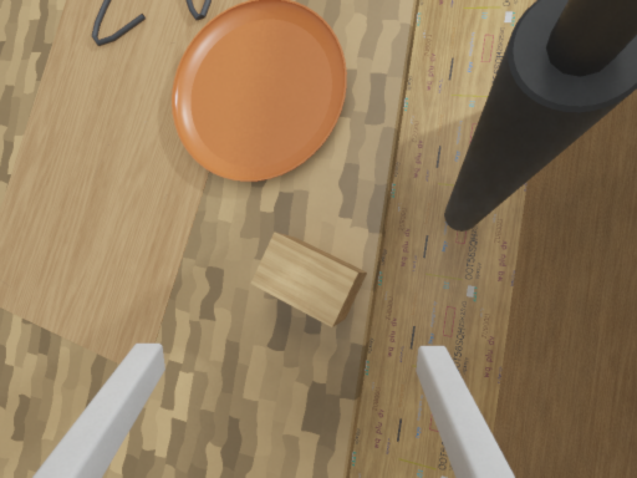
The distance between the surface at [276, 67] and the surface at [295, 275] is 183 mm.
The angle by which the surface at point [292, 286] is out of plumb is 90°.
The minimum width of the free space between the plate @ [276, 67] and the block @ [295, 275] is 50 mm.
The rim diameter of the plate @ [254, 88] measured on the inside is 154 mm.
